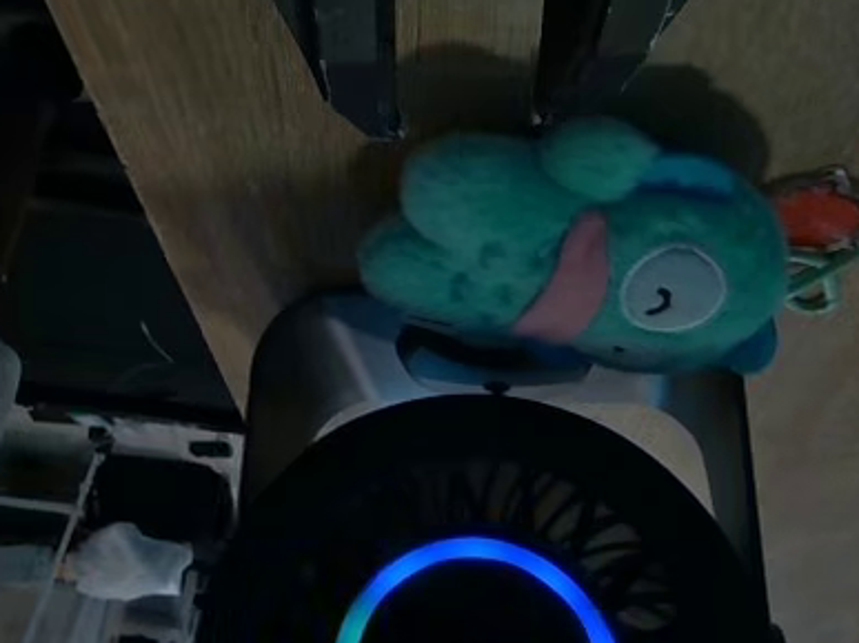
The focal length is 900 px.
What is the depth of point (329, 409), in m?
0.268
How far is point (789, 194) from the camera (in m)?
0.223
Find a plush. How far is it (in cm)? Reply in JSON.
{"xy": [589, 253], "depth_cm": 19.7}
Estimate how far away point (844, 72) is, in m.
0.190
